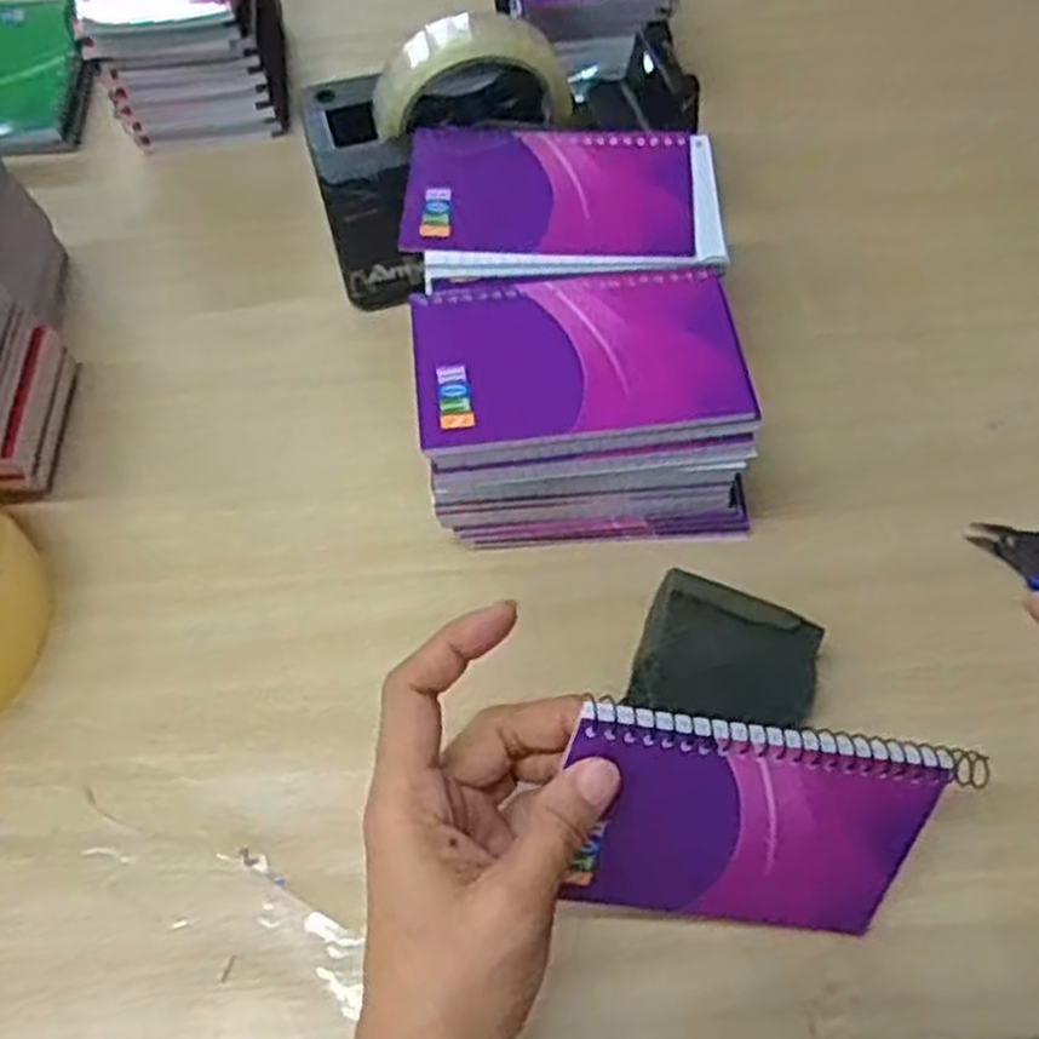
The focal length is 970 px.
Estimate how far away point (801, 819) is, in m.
0.325
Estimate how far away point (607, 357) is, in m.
0.392
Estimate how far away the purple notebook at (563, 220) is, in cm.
43.7
